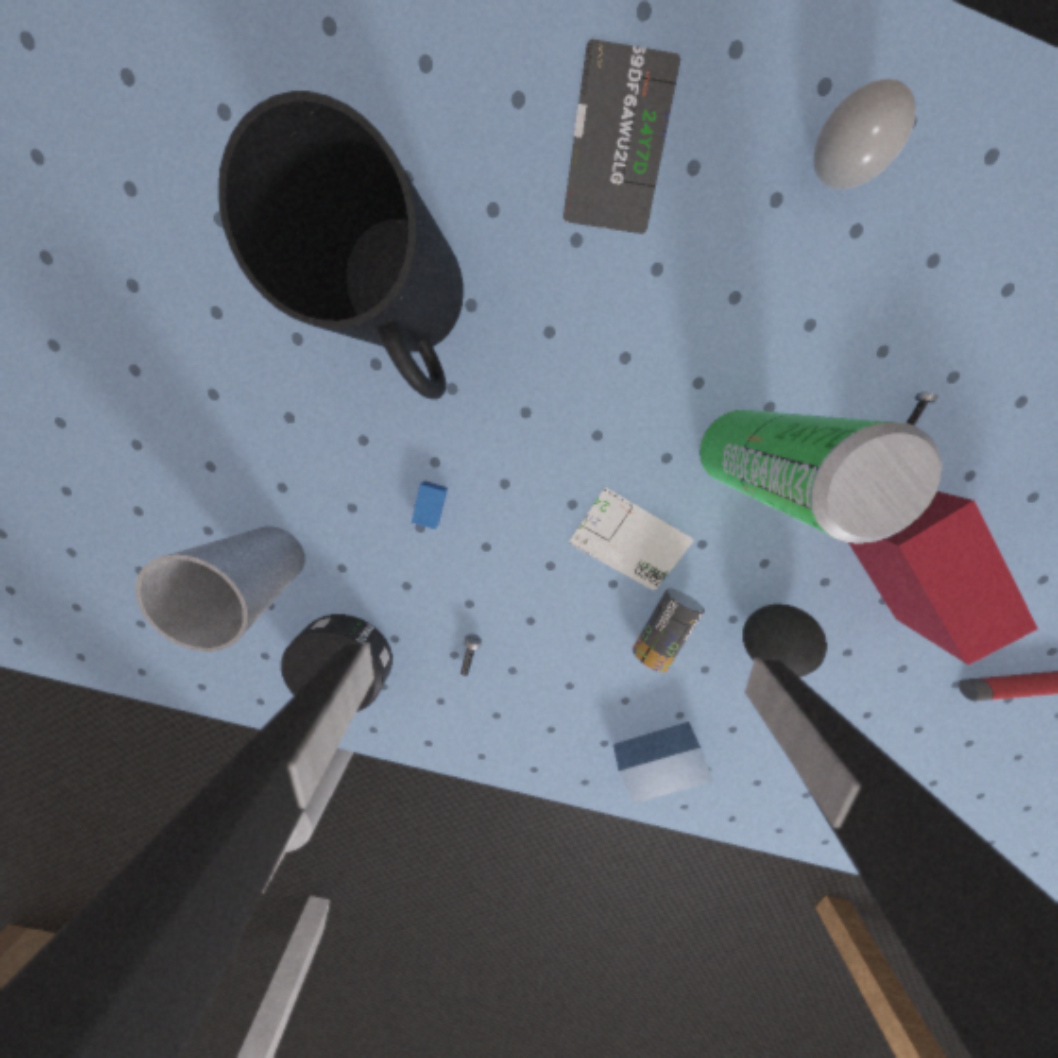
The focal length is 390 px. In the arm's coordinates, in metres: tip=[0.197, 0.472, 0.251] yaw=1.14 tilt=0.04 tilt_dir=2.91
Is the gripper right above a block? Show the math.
Block: pixel (429, 505)
Spot straight below the gripper: (545, 488)
Gap right in the image: about -0.087 m
Gap up in the image: about -0.014 m
Image right, in the arm's axes = (cos(yaw), sin(yaw)) = (cos(1.14), sin(1.14)) = (0.418, 0.909)
Image up, in the arm's axes = (-sin(yaw), cos(yaw)) = (-0.909, 0.418)
Move = gap right * image right + gap up * image up = -0.087 * (0.418, 0.909) + (-0.014) * (-0.909, 0.418) = (-0.024, -0.085) m
New position = tip + move = (0.197, 0.472) + (-0.024, -0.085) = (0.173, 0.387) m
Length of the move = sqrt((-0.024)^2 + (-0.085)^2) = 0.088 m
Lined up (within 0.02 m)? 0.088 >= 0.02, so no
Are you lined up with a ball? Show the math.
Ball: pixel (784, 637)
Spot straight below the gripper: (545, 488)
Gap right in the image: about 0.180 m
Gap up in the image: about -0.093 m
Image right, in the arm's axes = (cos(yaw), sin(yaw)) = (cos(1.14), sin(1.14)) = (0.418, 0.909)
Image up, in the arm's axes = (-sin(yaw), cos(yaw)) = (-0.909, 0.418)
Move = gap right * image right + gap up * image up = 0.180 * (0.418, 0.909) + (-0.093) * (-0.909, 0.418) = (0.160, 0.125) m
New position = tip + move = (0.197, 0.472) + (0.160, 0.125) = (0.357, 0.597) m
Length of the move = sqrt(0.160^2 + 0.125^2) = 0.203 m
Lined up (within 0.02 m)? 0.203 >= 0.02, so no
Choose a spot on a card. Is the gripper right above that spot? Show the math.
Card: pixel (630, 539)
Spot straight below the gripper: (545, 488)
Gap right in the image: about 0.070 m
Gap up in the image: about -0.038 m
Image right, in the arm's axes = (cos(yaw), sin(yaw)) = (cos(1.14), sin(1.14)) = (0.418, 0.909)
Image up, in the arm's axes = (-sin(yaw), cos(yaw)) = (-0.909, 0.418)
Move = gap right * image right + gap up * image up = 0.070 * (0.418, 0.909) + (-0.038) * (-0.909, 0.418) = (0.064, 0.048) m
New position = tip + move = (0.197, 0.472) + (0.064, 0.048) = (0.261, 0.520) m
Length of the move = sqrt(0.064^2 + 0.048^2) = 0.080 m
Lined up (within 0.02 m)? 0.080 >= 0.02, so no
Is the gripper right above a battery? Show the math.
Battery: pixel (667, 630)
Spot straight below the gripper: (545, 488)
Gap right in the image: about 0.101 m
Gap up in the image: about -0.102 m
Image right, in the arm's axes = (cos(yaw), sin(yaw)) = (cos(1.14), sin(1.14)) = (0.418, 0.909)
Image up, in the arm's axes = (-sin(yaw), cos(yaw)) = (-0.909, 0.418)
Move = gap right * image right + gap up * image up = 0.101 * (0.418, 0.909) + (-0.102) * (-0.909, 0.418) = (0.135, 0.049) m
New position = tip + move = (0.197, 0.472) + (0.135, 0.049) = (0.332, 0.521) m
Length of the move = sqrt(0.135^2 + 0.049^2) = 0.144 m
Lined up (within 0.02 m)? 0.144 >= 0.02, so no
